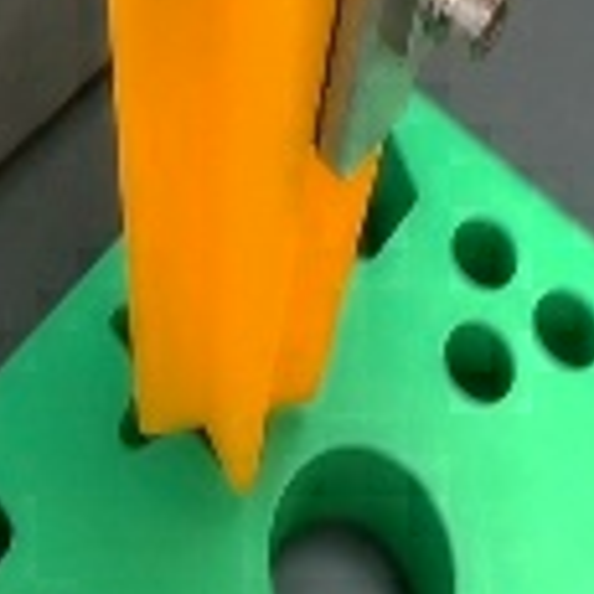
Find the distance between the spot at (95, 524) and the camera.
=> approx. 23.8 centimeters
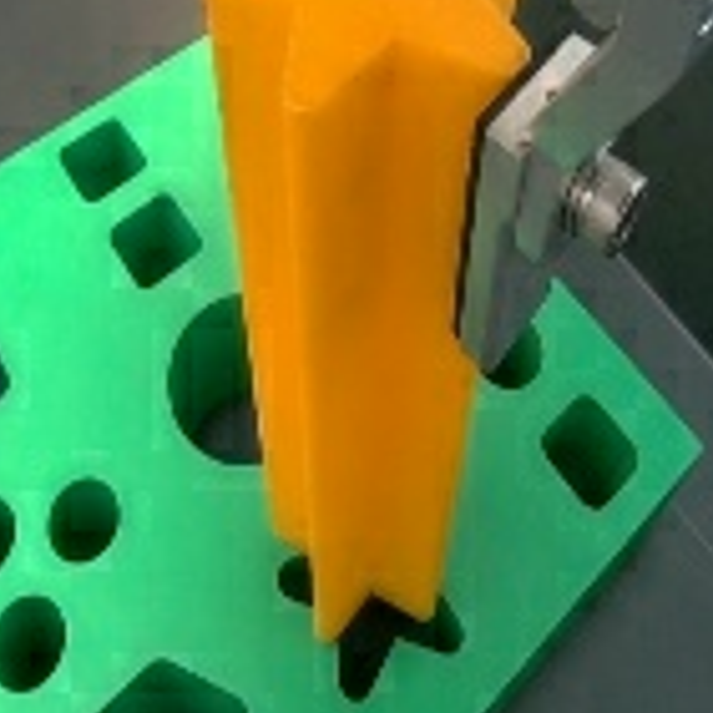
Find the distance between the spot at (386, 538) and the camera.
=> approx. 19.9 centimeters
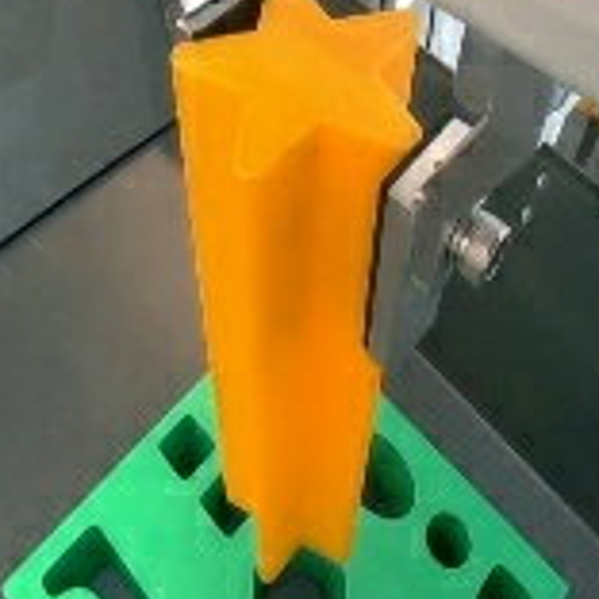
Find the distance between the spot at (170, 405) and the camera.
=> approx. 43.9 centimeters
